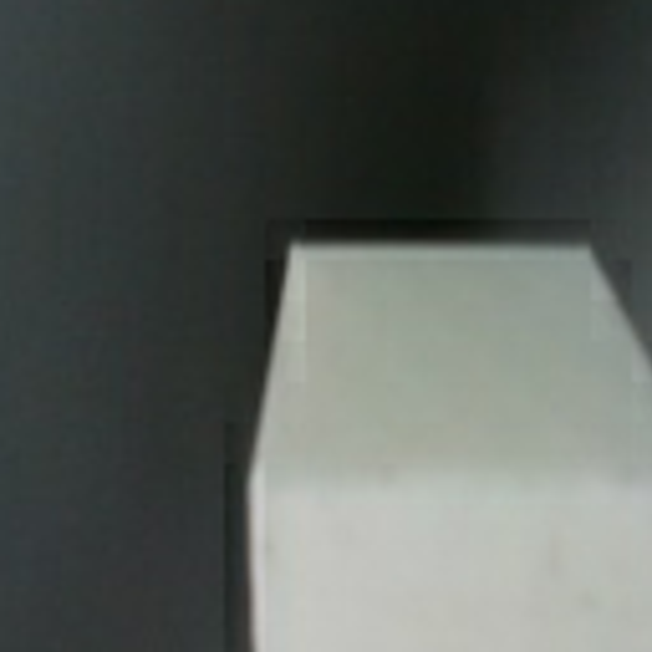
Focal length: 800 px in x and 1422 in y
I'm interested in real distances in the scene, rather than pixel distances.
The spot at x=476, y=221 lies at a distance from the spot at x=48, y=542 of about 8.7 cm.
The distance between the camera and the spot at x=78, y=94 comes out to 14.4 cm.
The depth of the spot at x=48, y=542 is 15.8 cm.
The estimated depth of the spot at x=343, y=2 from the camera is 13.8 cm.
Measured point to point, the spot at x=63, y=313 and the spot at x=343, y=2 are 6.0 cm apart.
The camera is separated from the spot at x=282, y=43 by 14.0 cm.
